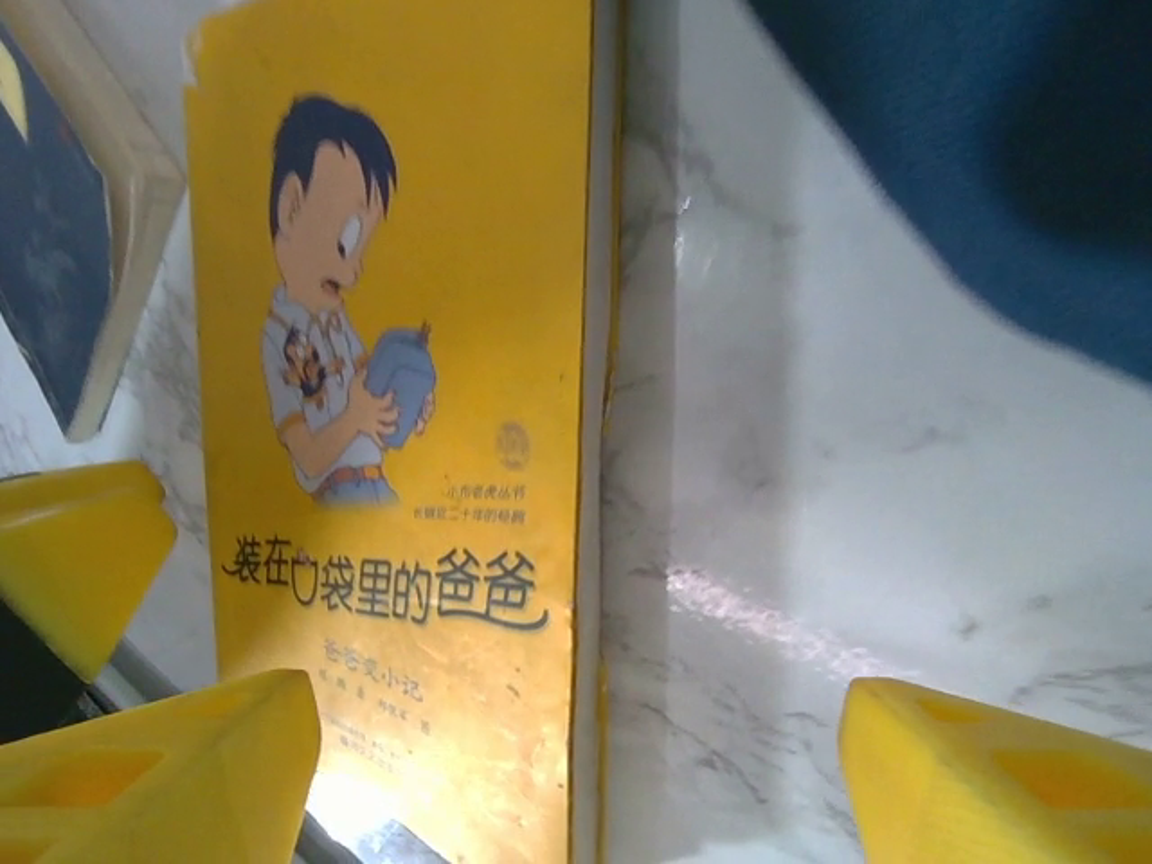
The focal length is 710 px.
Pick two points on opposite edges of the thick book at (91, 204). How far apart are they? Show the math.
Real size ≈ 14.5 cm
Edge pixels: (91, 45), (91, 436)
Apparent size = 436 - 45 = 391 px
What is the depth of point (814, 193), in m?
0.120
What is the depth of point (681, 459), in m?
0.141
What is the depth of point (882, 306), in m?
0.116
